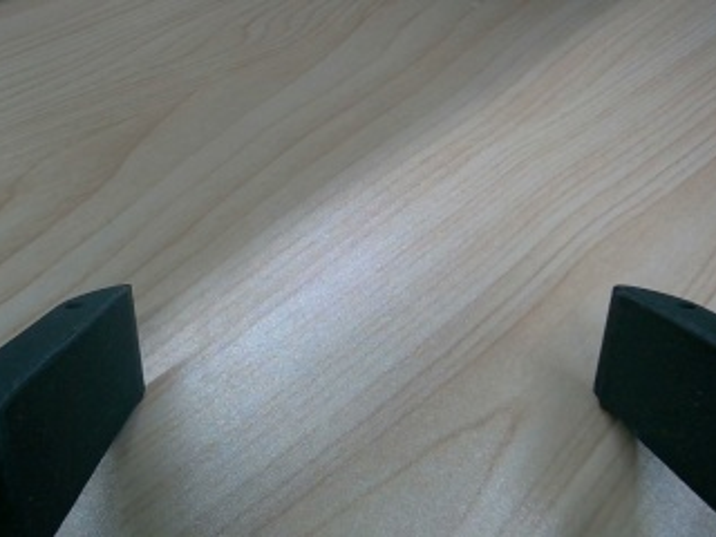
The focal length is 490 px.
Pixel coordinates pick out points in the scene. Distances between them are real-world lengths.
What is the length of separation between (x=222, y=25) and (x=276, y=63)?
4.2 cm

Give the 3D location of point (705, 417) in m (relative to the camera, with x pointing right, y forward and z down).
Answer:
(0.054, 0.079, 0.023)

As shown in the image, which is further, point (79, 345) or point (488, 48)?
point (488, 48)

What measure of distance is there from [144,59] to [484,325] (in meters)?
0.19

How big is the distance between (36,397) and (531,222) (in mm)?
145

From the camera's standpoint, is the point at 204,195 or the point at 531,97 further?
the point at 531,97

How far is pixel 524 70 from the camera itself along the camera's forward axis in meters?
0.22

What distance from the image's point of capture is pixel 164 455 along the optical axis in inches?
3.88

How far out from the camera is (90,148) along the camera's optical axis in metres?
0.17

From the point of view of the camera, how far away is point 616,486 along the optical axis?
0.12m

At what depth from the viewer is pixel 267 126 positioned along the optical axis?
0.18m

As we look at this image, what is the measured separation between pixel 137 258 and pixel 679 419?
137 mm

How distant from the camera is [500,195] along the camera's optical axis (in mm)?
169

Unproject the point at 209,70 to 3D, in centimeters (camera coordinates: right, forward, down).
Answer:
(-6.5, 20.8, -8.7)

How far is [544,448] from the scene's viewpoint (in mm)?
119

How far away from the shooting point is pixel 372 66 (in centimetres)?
21.6

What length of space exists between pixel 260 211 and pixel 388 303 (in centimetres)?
5.2

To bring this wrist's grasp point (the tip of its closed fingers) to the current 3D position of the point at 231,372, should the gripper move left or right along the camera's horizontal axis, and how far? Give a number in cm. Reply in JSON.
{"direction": "left", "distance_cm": 3.4}

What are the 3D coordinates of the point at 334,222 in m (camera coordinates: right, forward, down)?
(-0.008, 0.157, -0.015)

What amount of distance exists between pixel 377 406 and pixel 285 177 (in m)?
0.09

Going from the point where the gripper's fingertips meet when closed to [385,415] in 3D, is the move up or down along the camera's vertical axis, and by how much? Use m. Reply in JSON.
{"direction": "down", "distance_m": 0.029}

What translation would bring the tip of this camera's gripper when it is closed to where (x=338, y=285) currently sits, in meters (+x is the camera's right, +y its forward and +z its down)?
(-0.007, 0.028, -0.003)

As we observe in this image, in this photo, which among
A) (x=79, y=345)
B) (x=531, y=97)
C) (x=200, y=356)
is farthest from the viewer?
(x=531, y=97)

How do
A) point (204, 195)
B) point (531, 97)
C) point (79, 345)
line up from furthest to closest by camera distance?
point (531, 97), point (204, 195), point (79, 345)

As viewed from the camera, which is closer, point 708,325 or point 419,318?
point 708,325

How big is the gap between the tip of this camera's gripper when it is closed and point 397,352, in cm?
2.4

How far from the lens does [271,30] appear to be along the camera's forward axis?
0.23 metres
